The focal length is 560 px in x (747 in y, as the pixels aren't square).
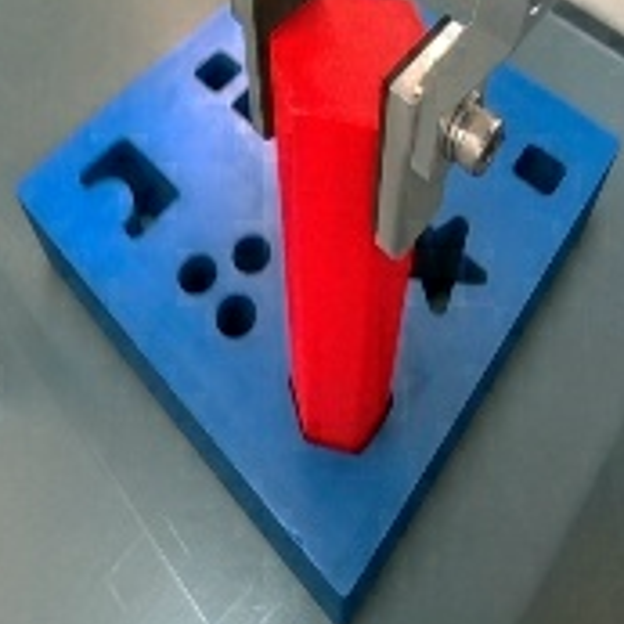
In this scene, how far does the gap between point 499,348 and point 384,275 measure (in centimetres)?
11.3

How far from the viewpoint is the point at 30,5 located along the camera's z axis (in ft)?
1.426

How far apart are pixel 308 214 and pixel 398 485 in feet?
0.358

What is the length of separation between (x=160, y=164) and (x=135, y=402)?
0.309 feet

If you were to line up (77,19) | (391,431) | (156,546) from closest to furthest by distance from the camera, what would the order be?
(391,431)
(156,546)
(77,19)

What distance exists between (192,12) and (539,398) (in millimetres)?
323

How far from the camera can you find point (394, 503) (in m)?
0.219

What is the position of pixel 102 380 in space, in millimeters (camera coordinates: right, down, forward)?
(-110, 27, 298)

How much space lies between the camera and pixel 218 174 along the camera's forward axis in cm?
29.0

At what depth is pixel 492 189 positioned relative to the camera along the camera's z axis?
283 mm

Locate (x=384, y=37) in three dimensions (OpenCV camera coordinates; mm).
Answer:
(18, -51, 138)

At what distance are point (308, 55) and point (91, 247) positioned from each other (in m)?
0.171

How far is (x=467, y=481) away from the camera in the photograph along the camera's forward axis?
27.0cm

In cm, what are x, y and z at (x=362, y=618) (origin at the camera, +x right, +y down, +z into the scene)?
(2.2, 9.9, 24.7)

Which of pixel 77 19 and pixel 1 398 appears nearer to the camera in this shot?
pixel 1 398

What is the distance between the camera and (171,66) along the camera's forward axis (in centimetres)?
32.6

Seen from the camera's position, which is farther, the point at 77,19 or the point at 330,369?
the point at 77,19

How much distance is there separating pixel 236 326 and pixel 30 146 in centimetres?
20.2

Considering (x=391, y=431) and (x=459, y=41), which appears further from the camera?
(x=391, y=431)

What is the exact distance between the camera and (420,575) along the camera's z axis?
25.4 cm

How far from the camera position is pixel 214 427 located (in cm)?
23.2

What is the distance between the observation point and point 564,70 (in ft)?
1.267

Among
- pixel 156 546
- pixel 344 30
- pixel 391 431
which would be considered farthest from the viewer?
pixel 156 546
